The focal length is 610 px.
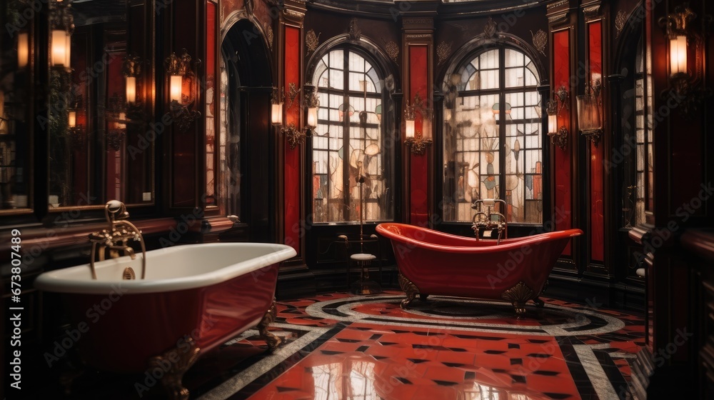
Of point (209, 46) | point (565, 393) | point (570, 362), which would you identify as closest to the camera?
point (565, 393)

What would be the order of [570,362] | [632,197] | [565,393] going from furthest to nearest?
[632,197] → [570,362] → [565,393]

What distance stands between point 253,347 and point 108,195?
1479 mm

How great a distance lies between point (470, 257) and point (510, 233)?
1.98 m

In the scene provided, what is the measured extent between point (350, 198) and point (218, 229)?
297 cm

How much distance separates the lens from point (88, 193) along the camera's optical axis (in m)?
3.88

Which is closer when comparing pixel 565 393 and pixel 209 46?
pixel 565 393

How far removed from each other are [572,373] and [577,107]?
3568mm

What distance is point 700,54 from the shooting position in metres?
3.02

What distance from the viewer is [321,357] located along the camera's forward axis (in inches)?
164

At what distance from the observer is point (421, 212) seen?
777 centimetres

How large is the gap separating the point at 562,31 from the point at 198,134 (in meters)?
4.32

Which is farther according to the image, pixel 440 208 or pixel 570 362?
pixel 440 208

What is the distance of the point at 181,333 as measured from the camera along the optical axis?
10.3ft

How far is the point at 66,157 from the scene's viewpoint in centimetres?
363

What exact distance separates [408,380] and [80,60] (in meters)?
2.79

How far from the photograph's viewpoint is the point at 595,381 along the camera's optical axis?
11.8 feet

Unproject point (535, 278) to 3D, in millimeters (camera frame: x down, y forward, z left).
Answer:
(722, 5621, -1636)

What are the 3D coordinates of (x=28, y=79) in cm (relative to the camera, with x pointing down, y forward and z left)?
(-63, 322, 172)

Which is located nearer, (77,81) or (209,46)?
(77,81)

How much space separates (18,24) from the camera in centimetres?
318

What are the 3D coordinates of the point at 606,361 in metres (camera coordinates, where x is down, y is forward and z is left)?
(1.06, 4.05, -1.65)

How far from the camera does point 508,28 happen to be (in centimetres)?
758
